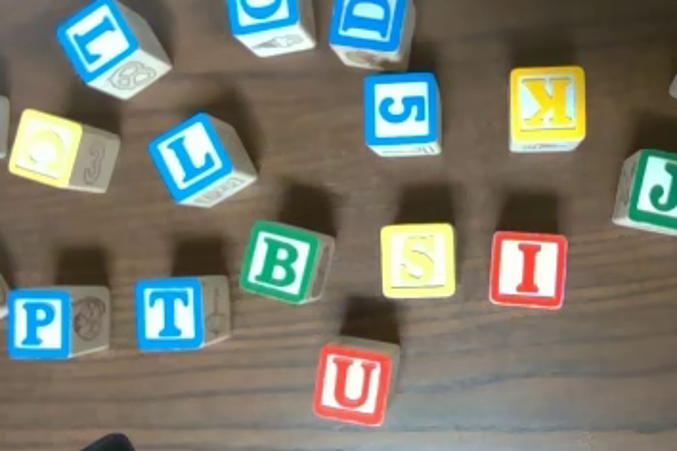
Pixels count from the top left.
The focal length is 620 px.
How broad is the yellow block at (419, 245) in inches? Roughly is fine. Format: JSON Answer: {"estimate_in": 1}
